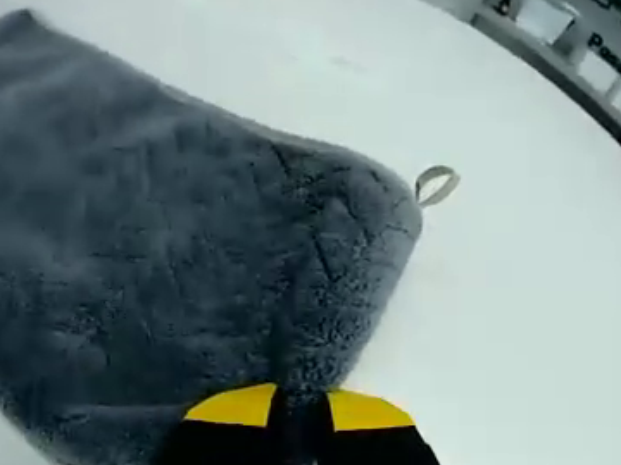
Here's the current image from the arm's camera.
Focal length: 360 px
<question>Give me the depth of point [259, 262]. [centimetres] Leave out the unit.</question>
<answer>13.7</answer>
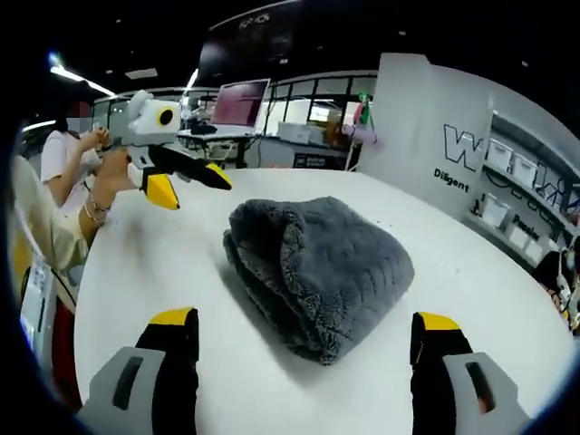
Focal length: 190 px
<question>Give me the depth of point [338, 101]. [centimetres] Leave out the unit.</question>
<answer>325.7</answer>
